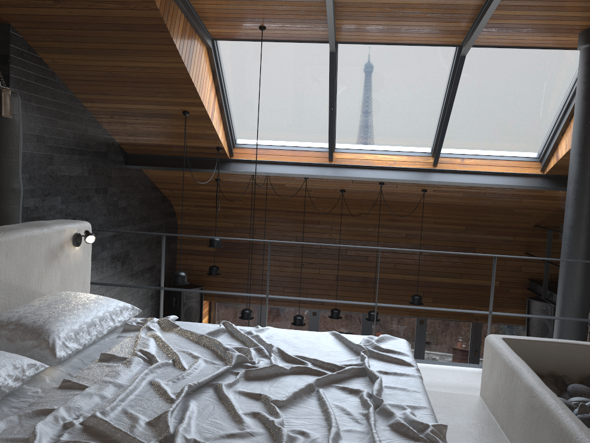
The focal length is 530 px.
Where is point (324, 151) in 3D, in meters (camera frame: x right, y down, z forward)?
(0.38, -0.90, 6.79)

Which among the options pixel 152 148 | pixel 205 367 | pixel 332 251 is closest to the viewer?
pixel 205 367

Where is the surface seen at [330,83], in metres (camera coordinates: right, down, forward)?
(0.38, -1.50, 5.74)

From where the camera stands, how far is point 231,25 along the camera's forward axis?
5198 mm

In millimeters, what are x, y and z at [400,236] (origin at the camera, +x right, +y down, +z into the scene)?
(1774, 249, 8843)

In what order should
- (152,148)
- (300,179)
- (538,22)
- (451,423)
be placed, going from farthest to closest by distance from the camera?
(300,179) → (152,148) → (538,22) → (451,423)

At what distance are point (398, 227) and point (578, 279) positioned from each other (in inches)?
156

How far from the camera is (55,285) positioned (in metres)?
2.96

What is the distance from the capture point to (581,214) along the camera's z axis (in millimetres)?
4853

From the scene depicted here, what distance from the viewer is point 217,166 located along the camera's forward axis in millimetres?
6877

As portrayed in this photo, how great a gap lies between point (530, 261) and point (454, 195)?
7.59 ft

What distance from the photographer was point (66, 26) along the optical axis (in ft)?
14.6

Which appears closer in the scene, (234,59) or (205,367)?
(205,367)

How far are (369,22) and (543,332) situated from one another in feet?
20.4

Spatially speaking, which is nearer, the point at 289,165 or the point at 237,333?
the point at 237,333

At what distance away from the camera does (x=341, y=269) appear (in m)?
9.01

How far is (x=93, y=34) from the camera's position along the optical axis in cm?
452

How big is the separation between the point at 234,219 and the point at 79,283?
5.84m

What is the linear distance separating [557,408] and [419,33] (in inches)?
155

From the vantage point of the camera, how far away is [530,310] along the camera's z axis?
329 inches

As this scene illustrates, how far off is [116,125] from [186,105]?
113cm

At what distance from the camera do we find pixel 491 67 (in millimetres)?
5621

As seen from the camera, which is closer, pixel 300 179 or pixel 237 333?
pixel 237 333
